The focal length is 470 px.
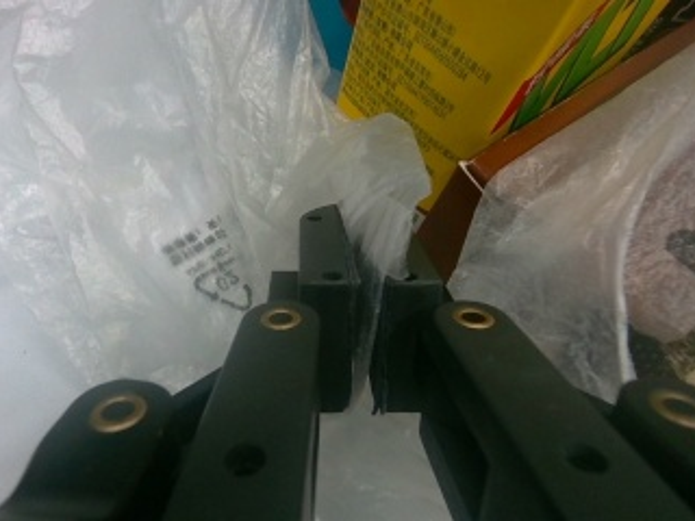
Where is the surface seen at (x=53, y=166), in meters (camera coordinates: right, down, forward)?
(-0.079, -0.025, 0.120)

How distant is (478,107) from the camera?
0.09 metres

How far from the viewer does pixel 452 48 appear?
0.09 metres

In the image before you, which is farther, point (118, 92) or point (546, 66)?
point (118, 92)

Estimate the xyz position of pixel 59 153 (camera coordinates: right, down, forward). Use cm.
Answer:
(-7.7, -2.9, 12.1)

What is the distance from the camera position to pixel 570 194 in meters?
0.09

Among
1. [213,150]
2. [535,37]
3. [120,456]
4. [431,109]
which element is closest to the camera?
[120,456]

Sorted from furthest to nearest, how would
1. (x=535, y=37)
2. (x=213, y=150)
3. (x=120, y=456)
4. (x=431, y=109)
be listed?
(x=213, y=150) > (x=431, y=109) > (x=535, y=37) > (x=120, y=456)

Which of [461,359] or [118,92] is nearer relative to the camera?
[461,359]

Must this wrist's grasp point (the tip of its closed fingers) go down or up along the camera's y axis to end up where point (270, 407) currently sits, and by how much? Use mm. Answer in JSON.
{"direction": "down", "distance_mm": 22}

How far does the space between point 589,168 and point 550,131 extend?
0.01m

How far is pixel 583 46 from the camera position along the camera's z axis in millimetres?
97

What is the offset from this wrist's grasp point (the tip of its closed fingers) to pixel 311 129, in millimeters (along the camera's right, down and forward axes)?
(-7, -31, 18)

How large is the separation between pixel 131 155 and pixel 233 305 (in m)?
0.05

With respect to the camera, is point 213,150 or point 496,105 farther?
point 213,150

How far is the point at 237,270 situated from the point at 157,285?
0.069 ft

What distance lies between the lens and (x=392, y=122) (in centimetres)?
10.0

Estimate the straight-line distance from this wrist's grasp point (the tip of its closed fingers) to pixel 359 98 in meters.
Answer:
0.03

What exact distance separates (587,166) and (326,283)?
57 millimetres

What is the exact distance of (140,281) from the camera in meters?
0.11

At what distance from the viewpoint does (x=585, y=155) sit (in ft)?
0.31

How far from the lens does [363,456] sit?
0.11 meters

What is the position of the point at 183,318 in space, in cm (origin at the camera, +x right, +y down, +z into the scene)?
(-4.1, 1.4, 11.6)

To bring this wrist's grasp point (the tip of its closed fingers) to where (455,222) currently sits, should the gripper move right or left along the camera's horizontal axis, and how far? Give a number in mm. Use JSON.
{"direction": "right", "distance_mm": 24}

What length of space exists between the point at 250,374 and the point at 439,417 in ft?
0.11

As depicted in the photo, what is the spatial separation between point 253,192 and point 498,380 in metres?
0.09

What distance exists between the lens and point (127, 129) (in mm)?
129
